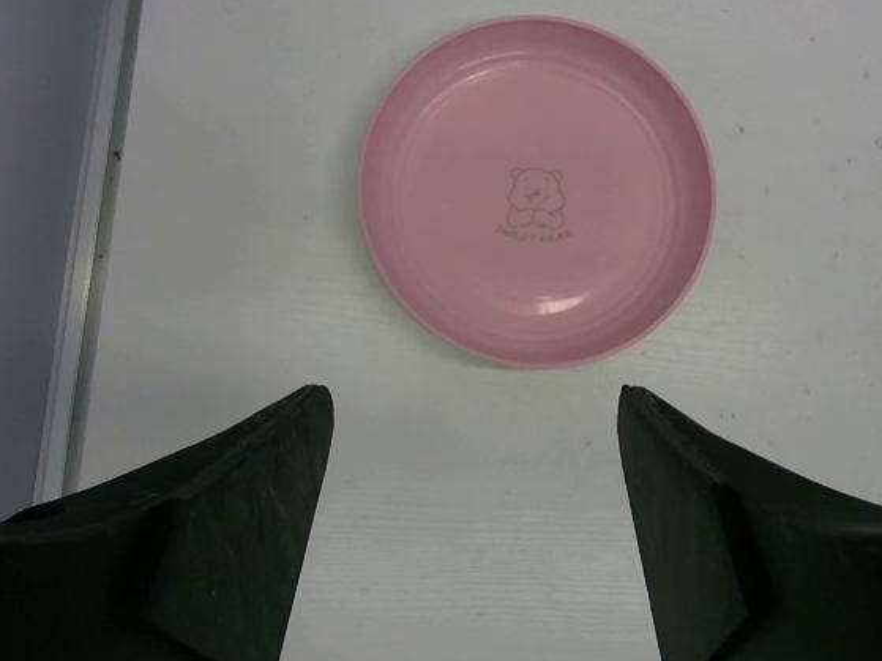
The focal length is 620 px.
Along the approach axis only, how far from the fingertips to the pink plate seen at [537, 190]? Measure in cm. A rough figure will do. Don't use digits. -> twenty-one centimetres
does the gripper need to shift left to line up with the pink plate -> no
